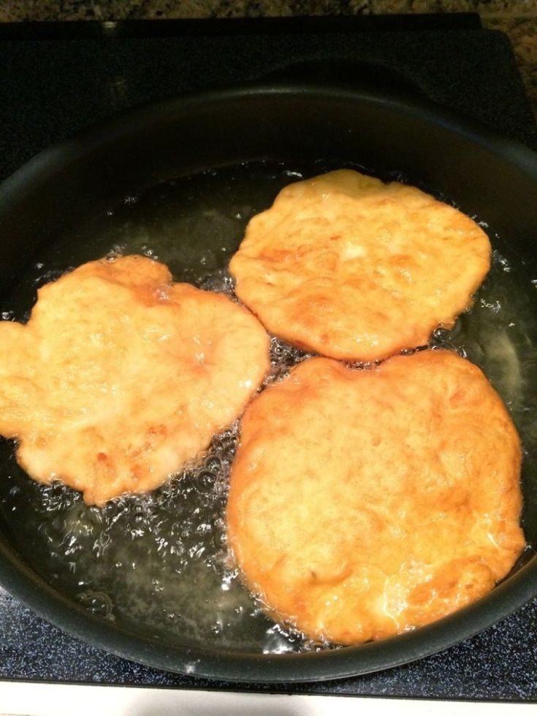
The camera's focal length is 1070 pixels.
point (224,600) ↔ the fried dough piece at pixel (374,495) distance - 8.2 centimeters
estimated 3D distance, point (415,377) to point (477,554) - 9.1 centimeters
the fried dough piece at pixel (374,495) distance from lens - 48.5 centimeters
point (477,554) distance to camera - 47.6 centimeters
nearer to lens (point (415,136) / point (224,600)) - Point (224,600)
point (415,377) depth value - 51.7 centimeters
